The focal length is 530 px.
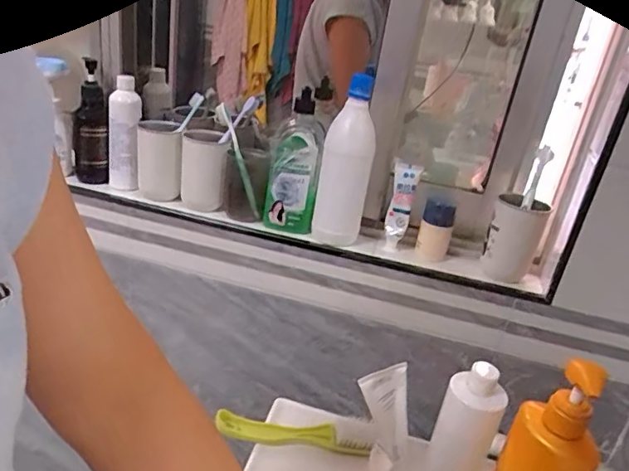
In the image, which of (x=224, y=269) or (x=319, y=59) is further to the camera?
(x=319, y=59)

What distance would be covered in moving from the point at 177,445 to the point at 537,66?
28.94 inches

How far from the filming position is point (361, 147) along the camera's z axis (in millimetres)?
783

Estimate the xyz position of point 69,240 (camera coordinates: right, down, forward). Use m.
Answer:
(-0.141, 0.003, 0.305)

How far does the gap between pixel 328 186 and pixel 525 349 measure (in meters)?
0.394

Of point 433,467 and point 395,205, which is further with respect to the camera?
point 395,205

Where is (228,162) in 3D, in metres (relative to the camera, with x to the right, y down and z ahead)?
(-0.139, -0.117, 0.859)

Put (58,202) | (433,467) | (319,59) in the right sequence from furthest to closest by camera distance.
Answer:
(319,59) > (433,467) > (58,202)

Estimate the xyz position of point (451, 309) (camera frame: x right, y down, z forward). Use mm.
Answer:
(218, 118, 846)

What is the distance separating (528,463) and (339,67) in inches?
44.74

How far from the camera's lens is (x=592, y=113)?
0.780 metres

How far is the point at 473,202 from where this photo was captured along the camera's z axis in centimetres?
97.0

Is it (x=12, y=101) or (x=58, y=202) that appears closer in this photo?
(x=12, y=101)

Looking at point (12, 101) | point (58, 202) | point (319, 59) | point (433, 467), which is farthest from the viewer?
point (319, 59)

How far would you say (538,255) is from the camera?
89.0cm

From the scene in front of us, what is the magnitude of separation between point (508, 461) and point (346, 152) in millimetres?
460

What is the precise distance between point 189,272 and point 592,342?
0.658 m

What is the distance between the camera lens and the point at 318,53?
4.853 ft

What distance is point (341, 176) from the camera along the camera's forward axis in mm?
809

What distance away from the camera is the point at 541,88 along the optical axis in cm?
78.7

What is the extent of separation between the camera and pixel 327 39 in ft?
4.752

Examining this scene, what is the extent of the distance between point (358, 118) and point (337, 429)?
42.4 cm

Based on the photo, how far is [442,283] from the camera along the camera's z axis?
82.3cm
